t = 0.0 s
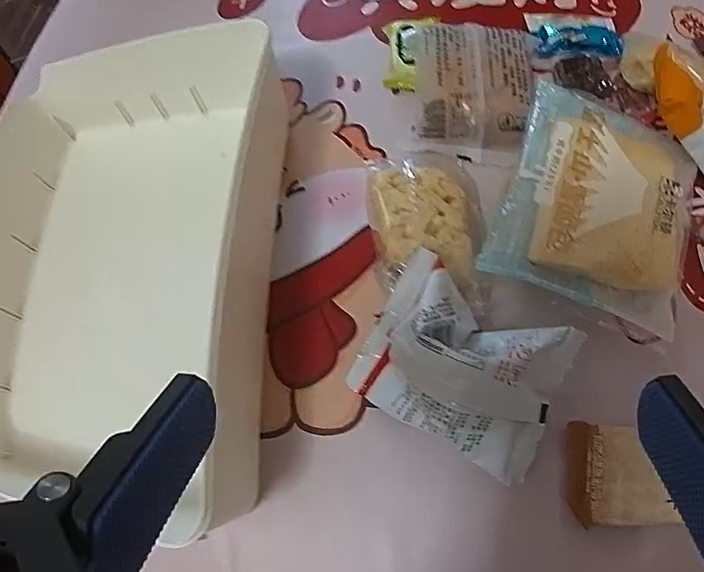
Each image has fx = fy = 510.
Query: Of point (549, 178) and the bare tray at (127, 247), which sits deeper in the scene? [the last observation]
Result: the bare tray at (127, 247)
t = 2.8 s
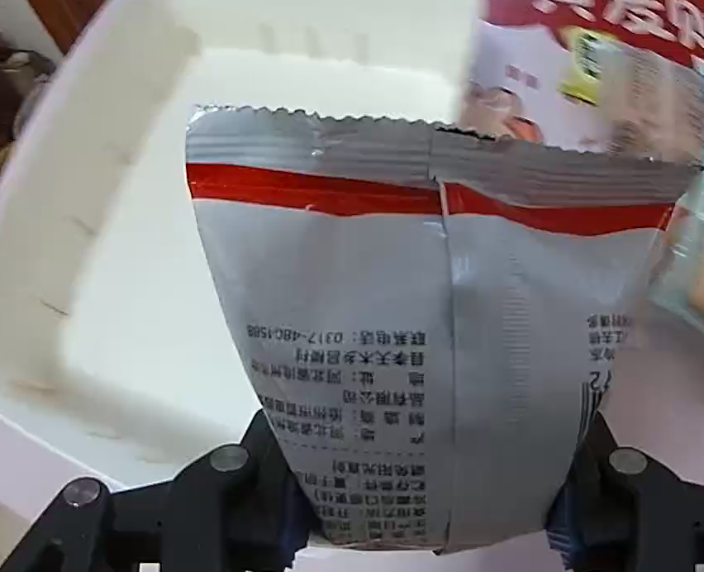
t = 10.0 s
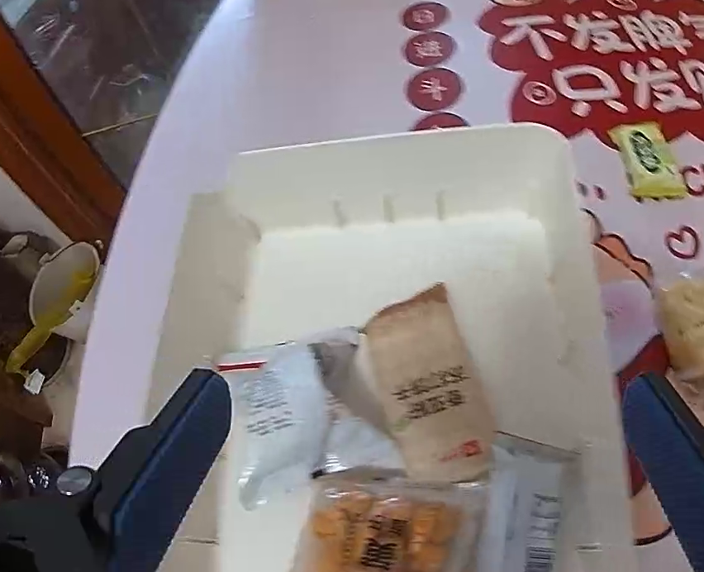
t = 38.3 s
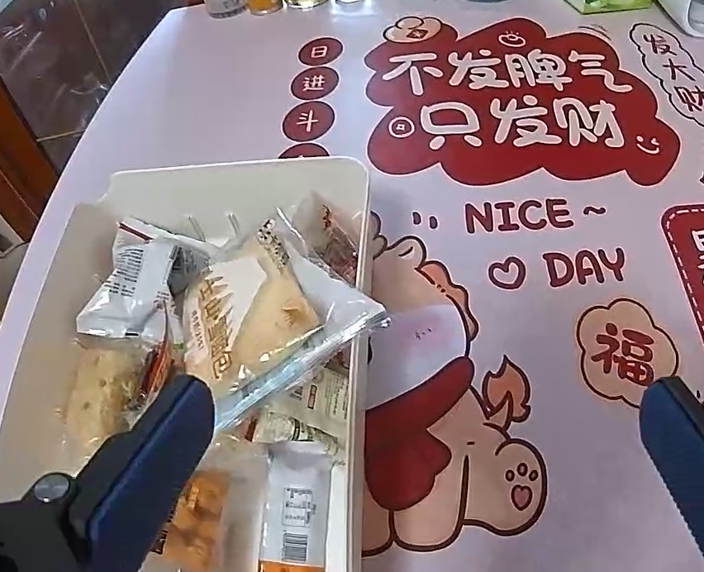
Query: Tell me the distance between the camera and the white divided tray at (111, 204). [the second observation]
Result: 33.5 cm
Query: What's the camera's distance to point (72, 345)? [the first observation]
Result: 33.8 cm
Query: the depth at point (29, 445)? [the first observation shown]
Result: 31.8 cm
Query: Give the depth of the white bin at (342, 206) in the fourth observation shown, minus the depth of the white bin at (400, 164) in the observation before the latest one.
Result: 5.4 cm
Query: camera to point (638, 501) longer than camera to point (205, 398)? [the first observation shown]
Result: yes
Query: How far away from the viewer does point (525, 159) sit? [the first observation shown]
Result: 28.2 cm
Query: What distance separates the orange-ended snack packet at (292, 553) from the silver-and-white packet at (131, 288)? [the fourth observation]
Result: 21.8 cm
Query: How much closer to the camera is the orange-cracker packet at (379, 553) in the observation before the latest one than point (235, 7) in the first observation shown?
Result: 20.4 cm
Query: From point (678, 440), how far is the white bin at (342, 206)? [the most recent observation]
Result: 31.8 cm
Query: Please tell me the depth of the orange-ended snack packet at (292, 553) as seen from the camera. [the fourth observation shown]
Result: 27.7 cm
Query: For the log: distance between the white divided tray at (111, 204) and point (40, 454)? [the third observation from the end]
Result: 18.3 cm
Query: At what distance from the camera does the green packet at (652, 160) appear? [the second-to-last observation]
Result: 33.3 cm
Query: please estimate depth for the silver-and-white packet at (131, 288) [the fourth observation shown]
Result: 35.9 cm
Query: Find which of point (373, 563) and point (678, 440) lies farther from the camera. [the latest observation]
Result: point (373, 563)
